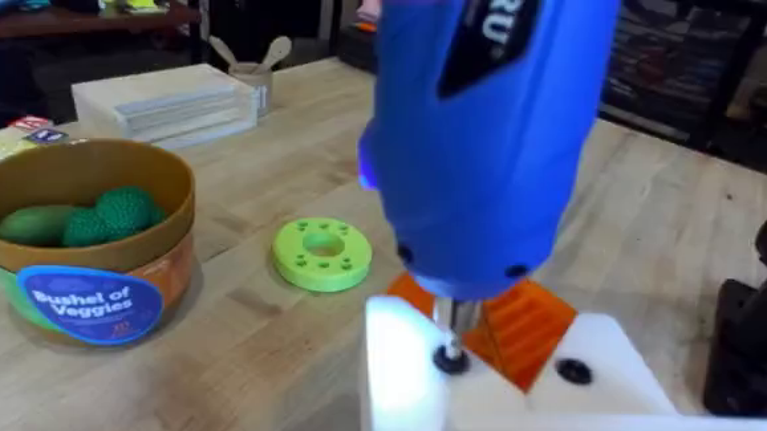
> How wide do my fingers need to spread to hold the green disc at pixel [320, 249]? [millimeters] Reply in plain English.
Side to side, the width of the green disc at pixel [320, 249] is about 86 millimeters.
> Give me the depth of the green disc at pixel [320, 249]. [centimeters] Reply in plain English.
The distance from the camera to the green disc at pixel [320, 249] is 44.7 centimeters.
